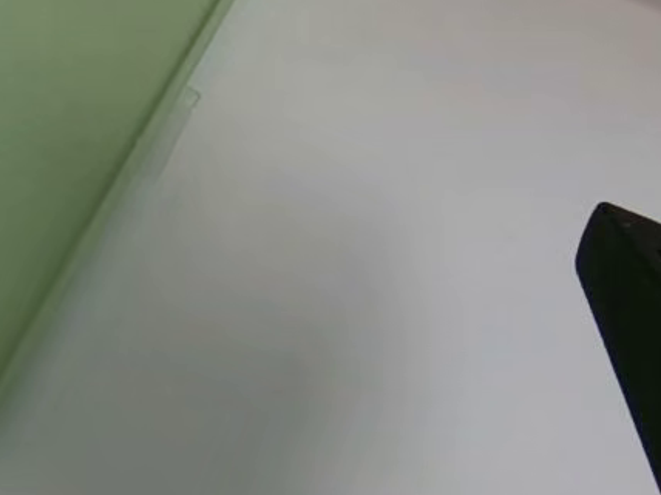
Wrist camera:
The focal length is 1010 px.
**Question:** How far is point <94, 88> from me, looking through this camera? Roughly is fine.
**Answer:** 11 in.

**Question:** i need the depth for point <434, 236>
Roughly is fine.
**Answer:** 11 in.

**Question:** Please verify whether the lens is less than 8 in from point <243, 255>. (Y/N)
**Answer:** N.

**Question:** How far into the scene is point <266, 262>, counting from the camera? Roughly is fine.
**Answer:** 11 in.

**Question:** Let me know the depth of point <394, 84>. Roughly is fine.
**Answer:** 12 in.

